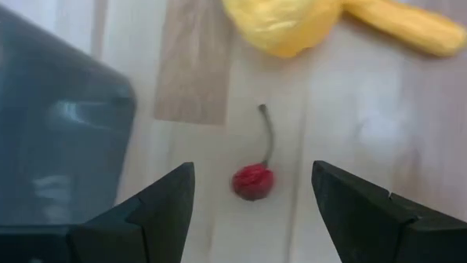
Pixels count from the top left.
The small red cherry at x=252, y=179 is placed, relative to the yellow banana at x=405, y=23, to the left in this shot.
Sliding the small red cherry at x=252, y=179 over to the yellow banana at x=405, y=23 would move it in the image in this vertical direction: up.
